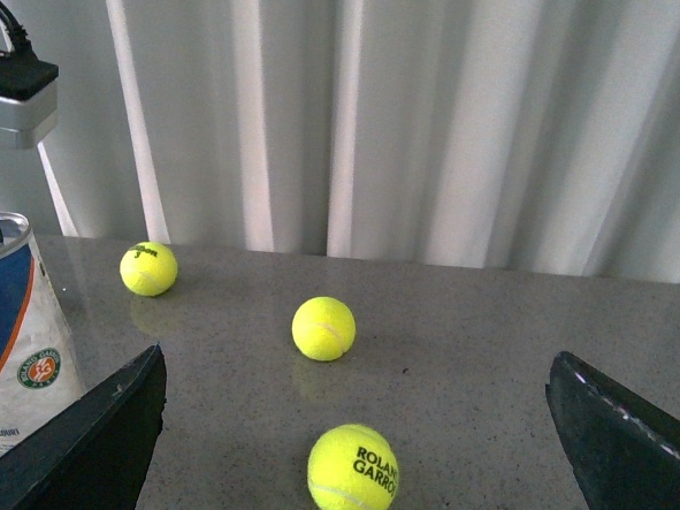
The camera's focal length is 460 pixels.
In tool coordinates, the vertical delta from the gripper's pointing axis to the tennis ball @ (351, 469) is 20.9 centimeters down.
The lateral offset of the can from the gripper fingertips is 18.9 centimeters left.
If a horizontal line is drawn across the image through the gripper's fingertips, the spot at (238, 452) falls below it.
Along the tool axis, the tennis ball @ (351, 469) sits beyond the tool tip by 12.1 centimeters.
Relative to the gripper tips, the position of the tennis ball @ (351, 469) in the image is lower.
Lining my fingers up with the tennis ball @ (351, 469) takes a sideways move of 1.8 centimeters right.
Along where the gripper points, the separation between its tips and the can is 13.0 centimeters.
